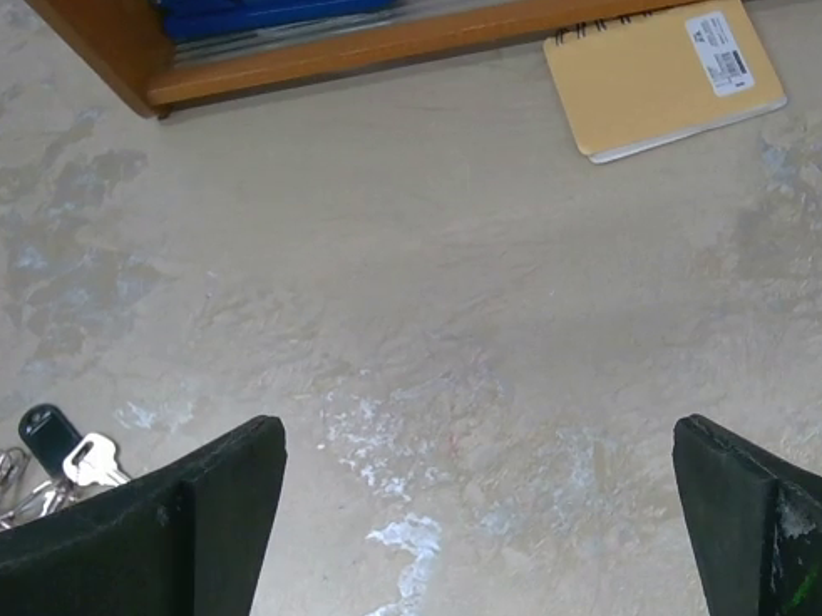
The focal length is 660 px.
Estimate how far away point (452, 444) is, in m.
0.30
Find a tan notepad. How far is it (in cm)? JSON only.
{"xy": [665, 76], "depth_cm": 33.7}
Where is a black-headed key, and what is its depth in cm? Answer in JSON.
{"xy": [47, 432], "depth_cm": 33.6}
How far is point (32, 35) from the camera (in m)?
0.45
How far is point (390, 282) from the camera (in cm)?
33.4
